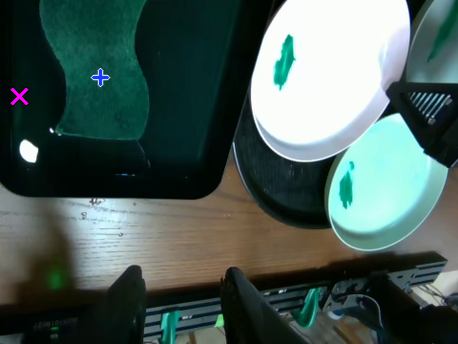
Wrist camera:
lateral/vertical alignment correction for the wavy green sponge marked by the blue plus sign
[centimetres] 6.1 centimetres to the left / 3.4 centimetres up
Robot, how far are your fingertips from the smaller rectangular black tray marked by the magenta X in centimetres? 20.9 centimetres
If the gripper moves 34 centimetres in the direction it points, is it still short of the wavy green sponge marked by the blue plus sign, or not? nope
